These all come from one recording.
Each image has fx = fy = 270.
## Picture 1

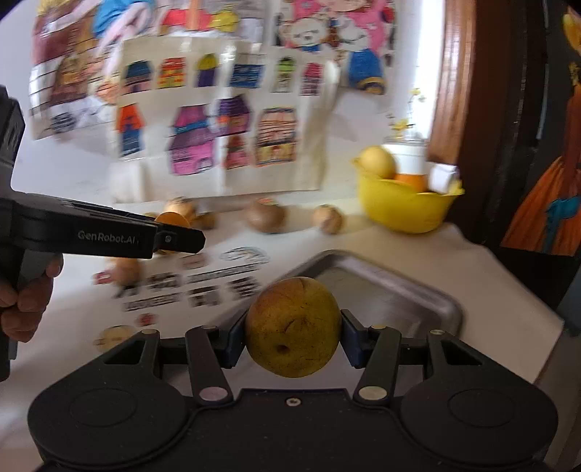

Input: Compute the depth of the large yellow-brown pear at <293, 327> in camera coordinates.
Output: I'd estimate 10.5 centimetres.
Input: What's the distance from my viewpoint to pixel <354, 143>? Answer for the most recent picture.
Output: Maybe 50.0 centimetres.
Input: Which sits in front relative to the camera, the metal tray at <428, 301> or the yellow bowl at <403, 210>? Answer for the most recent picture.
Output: The metal tray is closer.
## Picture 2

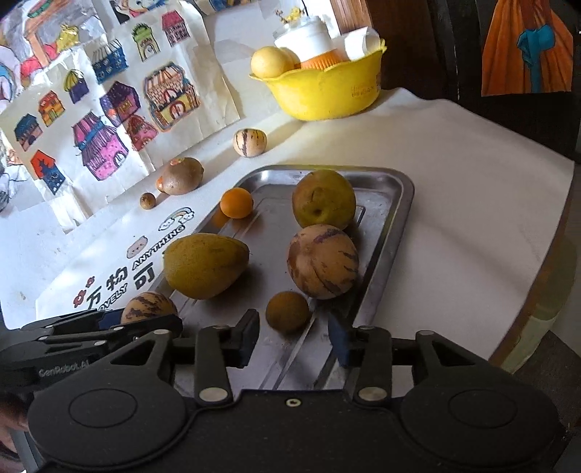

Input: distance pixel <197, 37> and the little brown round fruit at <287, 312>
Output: Roughly 43.3 centimetres.
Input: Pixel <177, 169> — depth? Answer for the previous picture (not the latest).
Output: Roughly 38.2 centimetres.
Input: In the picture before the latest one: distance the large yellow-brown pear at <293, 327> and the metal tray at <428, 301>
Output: Roughly 25.2 centimetres in a straight line.
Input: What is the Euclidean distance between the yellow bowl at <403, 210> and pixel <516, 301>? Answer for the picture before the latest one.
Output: That's roughly 24.0 centimetres.
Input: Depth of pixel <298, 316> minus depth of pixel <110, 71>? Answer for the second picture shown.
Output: Estimated -9.9 centimetres.
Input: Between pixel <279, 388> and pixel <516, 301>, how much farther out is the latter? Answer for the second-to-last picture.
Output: Pixel <516, 301> sits 10.5 centimetres further back.
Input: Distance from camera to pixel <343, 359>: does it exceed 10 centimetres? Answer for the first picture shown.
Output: Yes
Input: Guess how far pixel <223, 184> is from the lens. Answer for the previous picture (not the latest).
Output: Around 42.4 centimetres.
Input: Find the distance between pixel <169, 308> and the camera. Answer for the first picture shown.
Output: Close to 26.3 centimetres.
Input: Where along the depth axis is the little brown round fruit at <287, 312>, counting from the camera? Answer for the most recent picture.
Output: Close to 16.9 centimetres.
